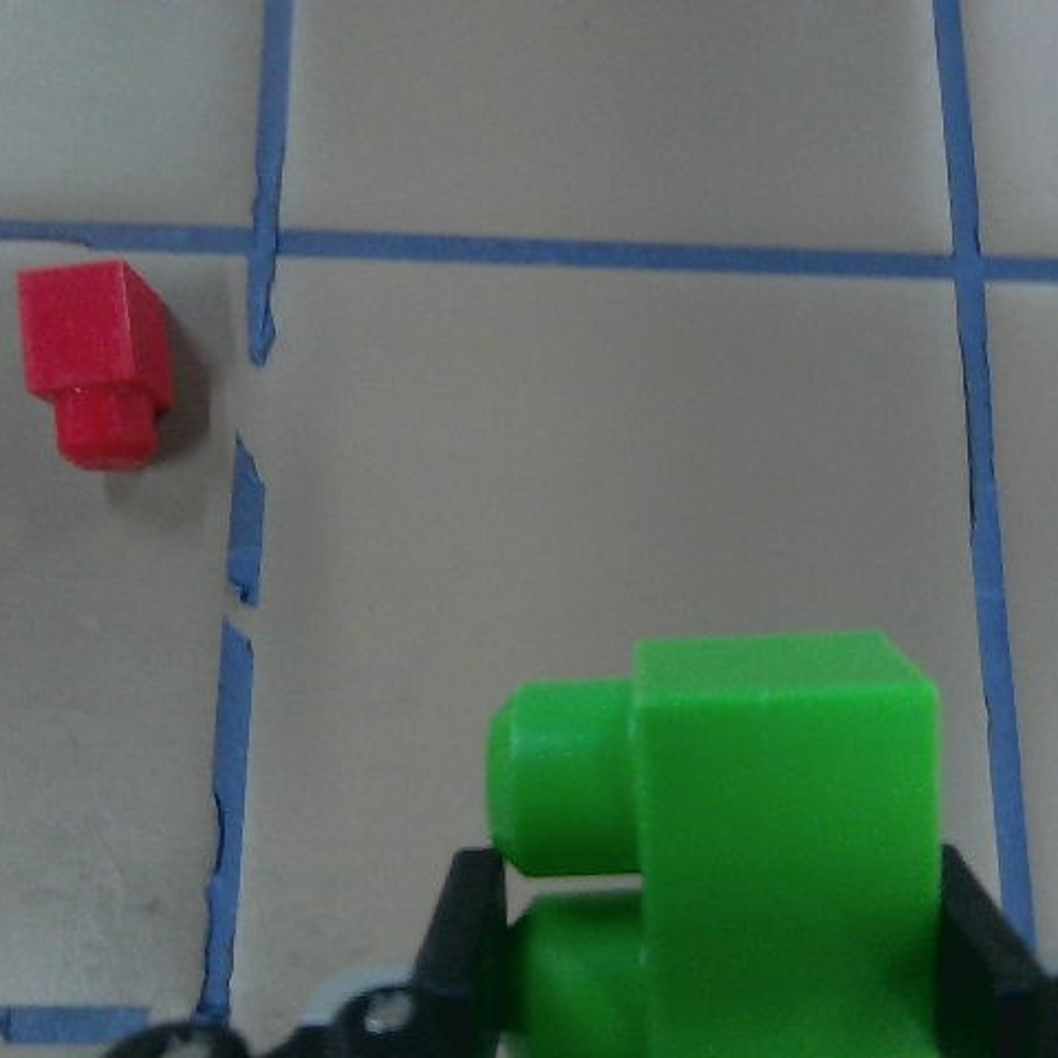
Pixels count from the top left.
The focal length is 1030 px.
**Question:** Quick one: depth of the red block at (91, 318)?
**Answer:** 298 millimeters

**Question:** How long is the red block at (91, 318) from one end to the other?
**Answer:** 59 millimeters

